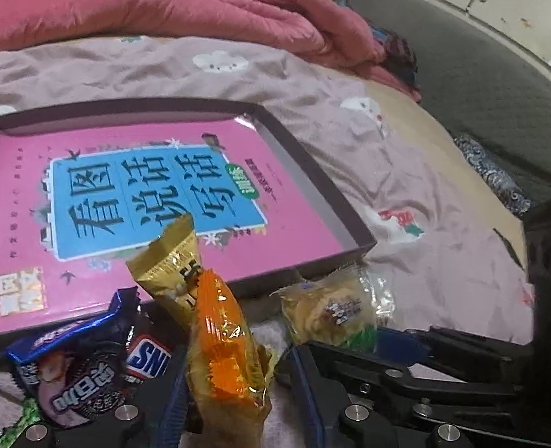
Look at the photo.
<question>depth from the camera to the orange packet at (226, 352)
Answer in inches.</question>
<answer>About 3.6 in from the camera.</answer>
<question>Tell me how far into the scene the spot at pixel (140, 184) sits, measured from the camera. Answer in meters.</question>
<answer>Approximately 0.236 m.</answer>
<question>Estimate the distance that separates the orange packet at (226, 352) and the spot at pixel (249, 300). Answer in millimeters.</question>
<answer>Around 111 mm, point to point.</answer>
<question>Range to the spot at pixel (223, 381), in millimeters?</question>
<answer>The camera is 86 mm from the spot at pixel (223, 381).</answer>
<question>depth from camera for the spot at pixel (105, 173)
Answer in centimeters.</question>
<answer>It's roughly 23.0 cm from the lens.</answer>
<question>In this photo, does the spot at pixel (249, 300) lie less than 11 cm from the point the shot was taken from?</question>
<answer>nope</answer>
